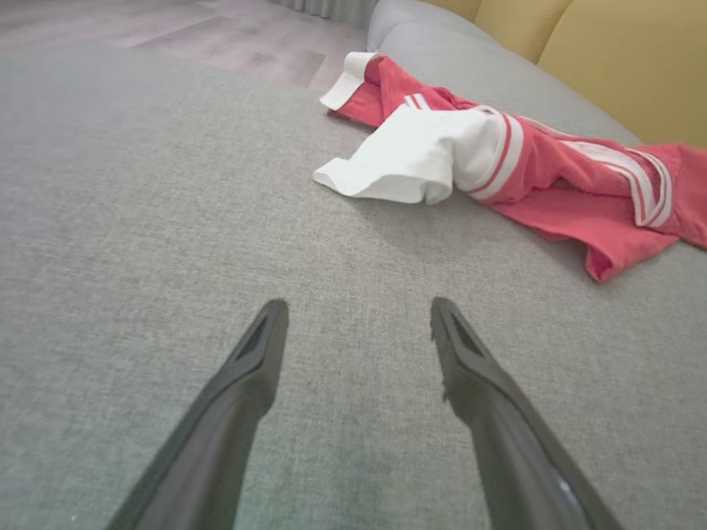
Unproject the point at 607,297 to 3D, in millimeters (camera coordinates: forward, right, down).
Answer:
(200, 144, 19)

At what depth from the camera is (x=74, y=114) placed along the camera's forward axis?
8.85 inches

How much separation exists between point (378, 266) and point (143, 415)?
0.11 m

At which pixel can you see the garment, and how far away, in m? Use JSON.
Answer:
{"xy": [548, 177], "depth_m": 0.229}

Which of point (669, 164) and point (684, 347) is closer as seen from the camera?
point (684, 347)

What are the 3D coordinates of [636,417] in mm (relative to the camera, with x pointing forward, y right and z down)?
(151, 125, 67)

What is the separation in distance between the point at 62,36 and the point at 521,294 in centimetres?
193.7

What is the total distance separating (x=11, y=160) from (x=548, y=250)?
0.30m

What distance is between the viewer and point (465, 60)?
32.64 inches

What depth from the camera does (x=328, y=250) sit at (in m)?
0.18

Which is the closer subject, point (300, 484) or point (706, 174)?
point (300, 484)

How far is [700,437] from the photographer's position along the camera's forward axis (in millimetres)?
151

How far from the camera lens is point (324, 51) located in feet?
7.09

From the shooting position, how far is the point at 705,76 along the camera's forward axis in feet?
2.30

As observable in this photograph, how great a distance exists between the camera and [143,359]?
125 millimetres

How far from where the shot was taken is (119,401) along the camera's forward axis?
11.5 centimetres

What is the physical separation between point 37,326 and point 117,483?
0.07 metres

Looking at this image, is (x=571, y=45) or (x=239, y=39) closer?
(x=571, y=45)
